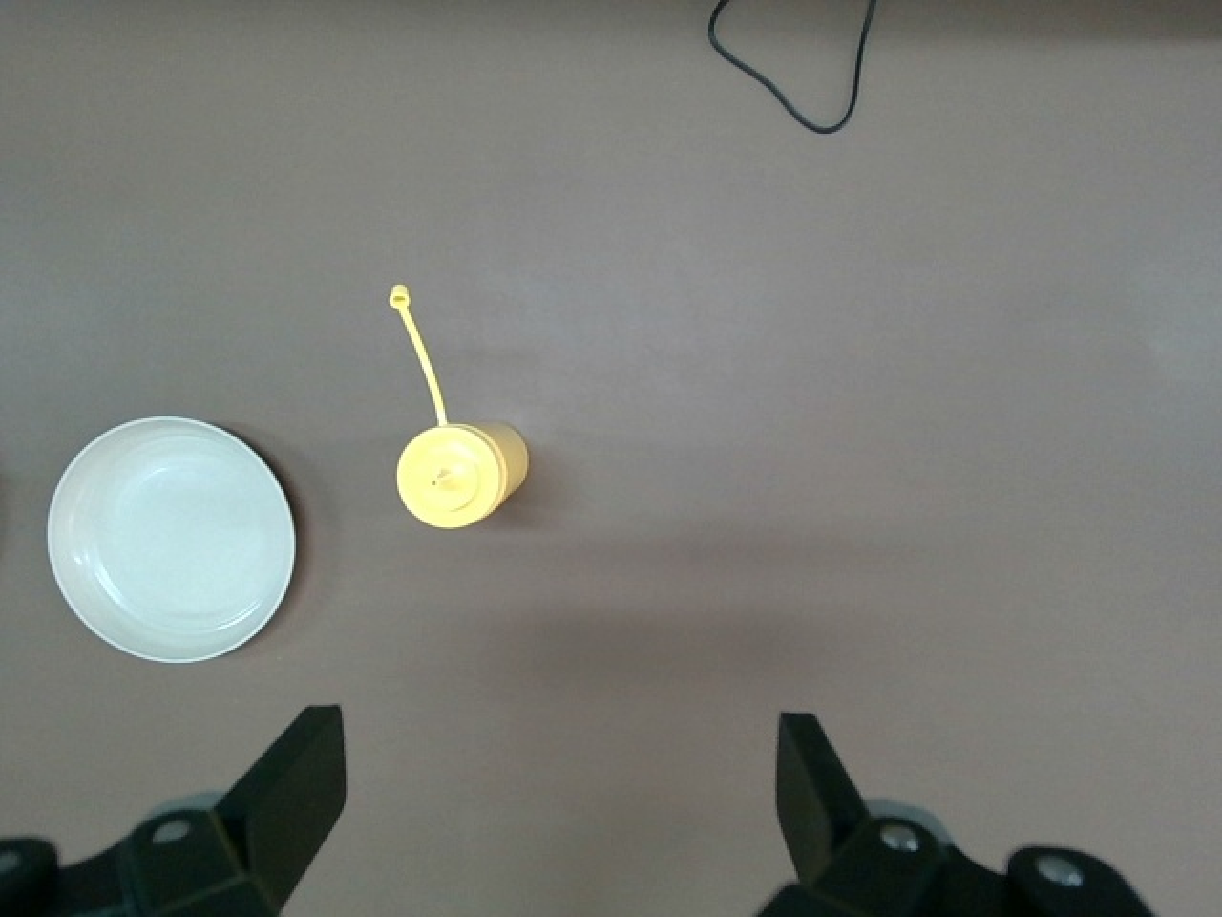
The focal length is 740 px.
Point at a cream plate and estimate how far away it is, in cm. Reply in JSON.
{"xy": [172, 543], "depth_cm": 60.4}
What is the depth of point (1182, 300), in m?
0.589
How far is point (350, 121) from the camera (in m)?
0.584
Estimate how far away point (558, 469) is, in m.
0.602
